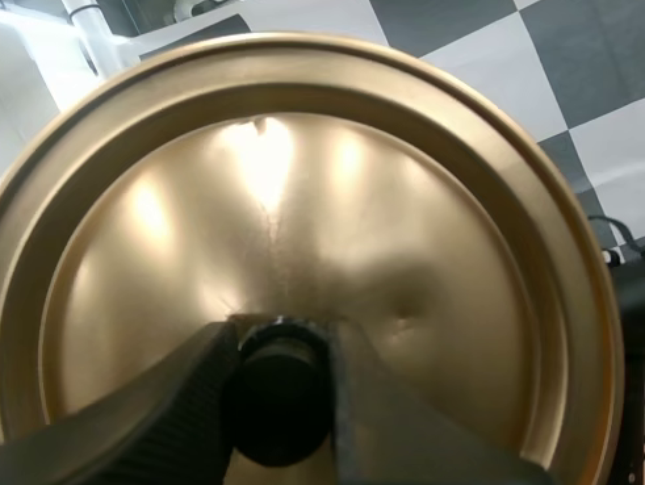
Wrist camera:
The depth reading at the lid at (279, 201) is 5.8 inches.
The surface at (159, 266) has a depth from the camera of 5.8 inches.
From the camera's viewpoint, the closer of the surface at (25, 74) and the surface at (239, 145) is the surface at (239, 145).
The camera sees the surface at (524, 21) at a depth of 23.3 inches.
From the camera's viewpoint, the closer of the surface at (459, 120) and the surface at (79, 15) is the surface at (459, 120).
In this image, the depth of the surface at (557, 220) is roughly 5.5 inches.
